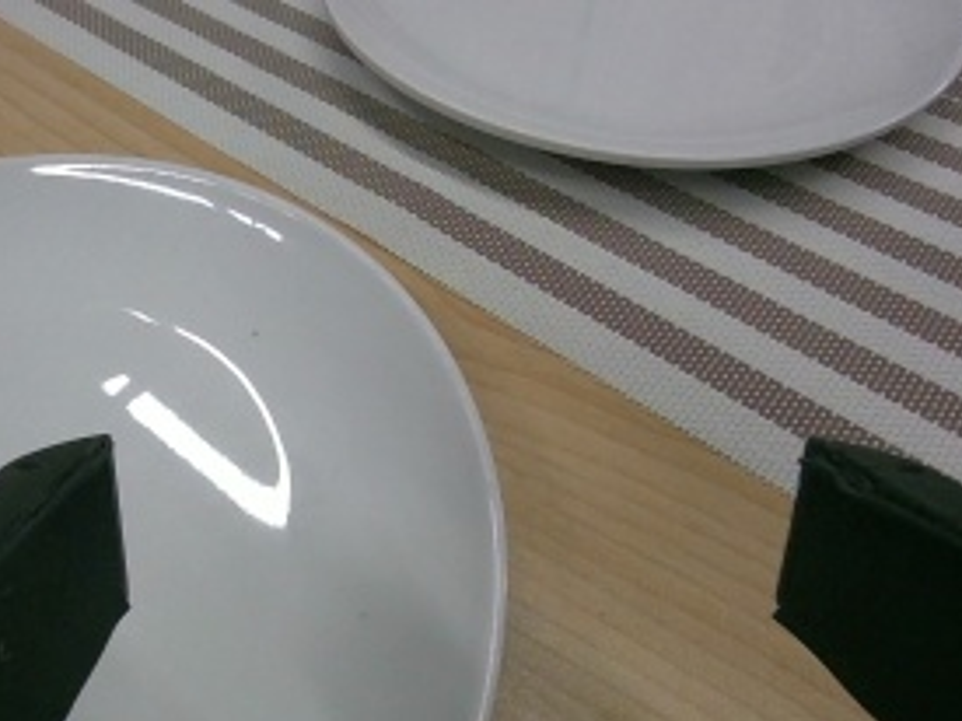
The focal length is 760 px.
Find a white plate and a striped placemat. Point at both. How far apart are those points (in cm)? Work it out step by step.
White plate: pixel (645, 82), depth ≈ 23.2 cm
Striped placemat: pixel (865, 295), depth ≈ 18.8 cm
Gap in the image plane ≈ 8.3 cm
Depth gap = 23.2 - 18.8 = 4.4 cm
Distance = √(gap in the image plane² + depth gap²) = √(8.3² + 4.4²) = 9.4 cm
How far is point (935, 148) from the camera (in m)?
0.219
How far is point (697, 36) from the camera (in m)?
0.247
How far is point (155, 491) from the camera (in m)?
0.155
